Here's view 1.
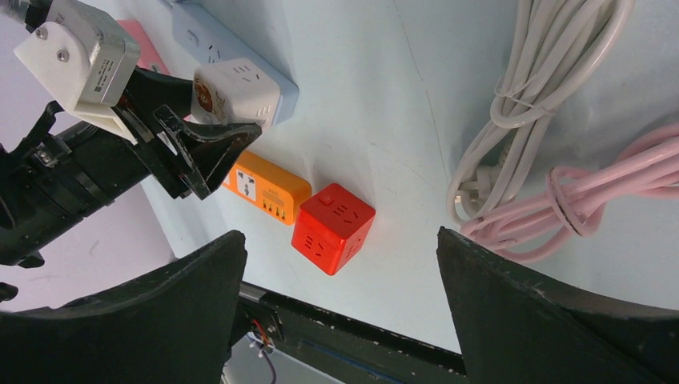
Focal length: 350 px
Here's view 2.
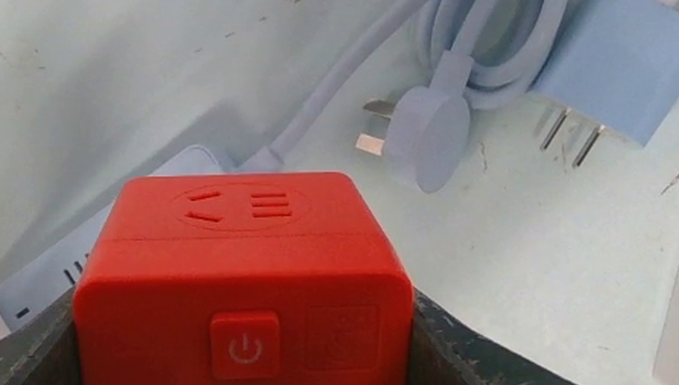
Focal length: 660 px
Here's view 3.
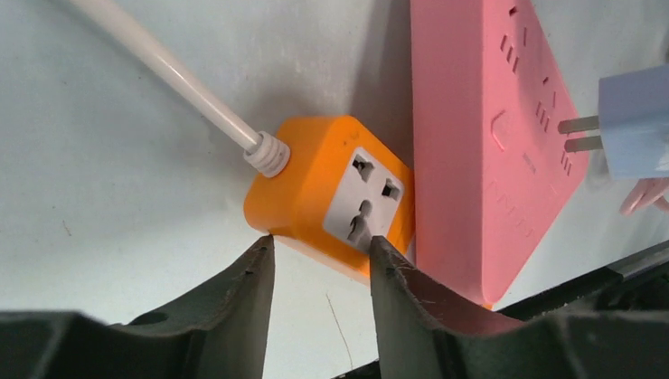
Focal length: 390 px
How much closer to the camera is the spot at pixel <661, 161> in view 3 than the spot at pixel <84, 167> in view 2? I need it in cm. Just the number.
14.1

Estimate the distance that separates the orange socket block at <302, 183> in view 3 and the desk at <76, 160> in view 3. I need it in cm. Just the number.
7.6

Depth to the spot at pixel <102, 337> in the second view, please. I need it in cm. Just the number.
10.6

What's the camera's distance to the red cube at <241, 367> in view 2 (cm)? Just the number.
11.0

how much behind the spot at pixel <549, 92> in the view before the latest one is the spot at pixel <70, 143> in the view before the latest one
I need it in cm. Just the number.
4.5

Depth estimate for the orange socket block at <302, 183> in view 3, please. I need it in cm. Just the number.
12.7

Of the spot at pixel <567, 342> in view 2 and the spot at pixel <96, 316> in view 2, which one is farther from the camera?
spot at pixel <567, 342> in view 2

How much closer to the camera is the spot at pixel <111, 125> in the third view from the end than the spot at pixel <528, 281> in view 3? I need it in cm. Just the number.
10.8

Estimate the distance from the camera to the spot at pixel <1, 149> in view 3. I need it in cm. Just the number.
11.6

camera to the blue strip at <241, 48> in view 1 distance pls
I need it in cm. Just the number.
35.3

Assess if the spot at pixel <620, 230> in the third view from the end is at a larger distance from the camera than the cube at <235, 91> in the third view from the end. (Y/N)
N

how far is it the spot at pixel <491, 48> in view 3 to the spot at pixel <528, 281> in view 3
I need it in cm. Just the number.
24.8

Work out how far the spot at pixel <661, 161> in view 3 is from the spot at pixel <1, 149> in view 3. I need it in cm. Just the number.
22.0

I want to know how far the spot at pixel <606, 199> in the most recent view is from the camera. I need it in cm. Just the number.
32.8

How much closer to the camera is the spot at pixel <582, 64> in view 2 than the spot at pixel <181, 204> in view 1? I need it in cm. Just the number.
41.2

